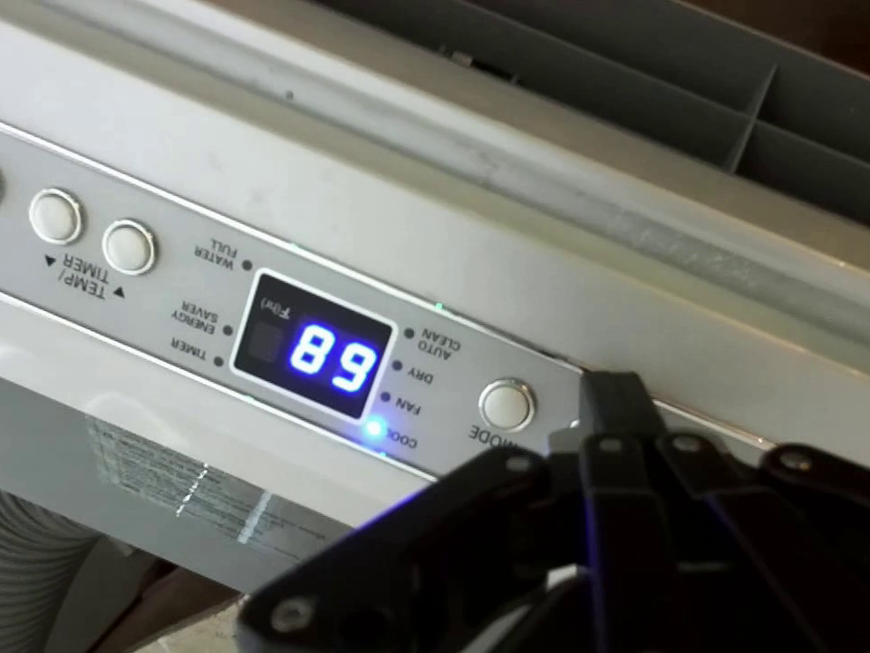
- the MODE button width estimate: 16 millimetres
- the lit blue display - width: 42 millimetres
- 3D dist the lit blue display at pixel (315, 344) to the grey louvred vent at pixel (754, 119): 157 millimetres
- closer to viewer the MODE button vs the grey louvred vent: The MODE button
